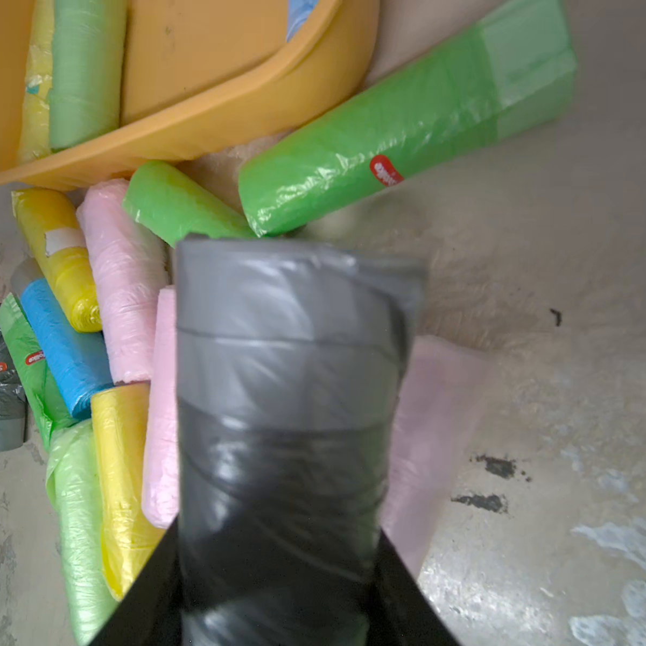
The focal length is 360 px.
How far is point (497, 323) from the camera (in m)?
0.170
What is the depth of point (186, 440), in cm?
7.8
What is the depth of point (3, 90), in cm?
32.8
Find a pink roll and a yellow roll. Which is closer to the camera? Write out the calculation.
Pink roll: pixel (125, 250), depth ≈ 26.0 cm
Yellow roll: pixel (43, 209), depth ≈ 31.9 cm
Depths: 26.0 < 31.9
Closer to the camera: pink roll
